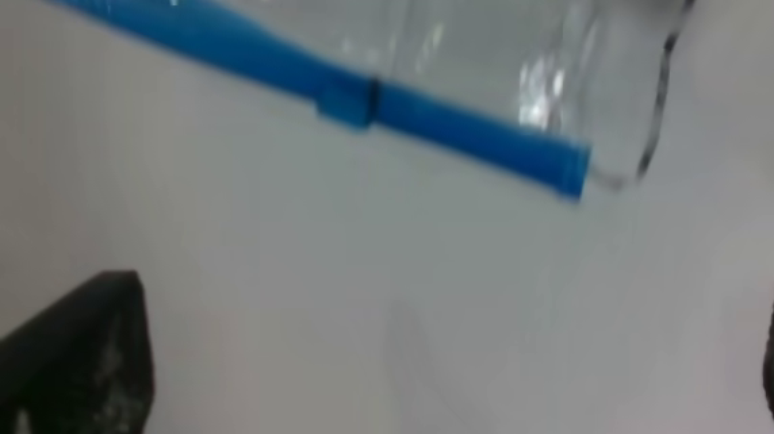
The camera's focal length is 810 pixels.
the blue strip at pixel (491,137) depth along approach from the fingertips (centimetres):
8.5
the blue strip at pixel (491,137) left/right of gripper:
right
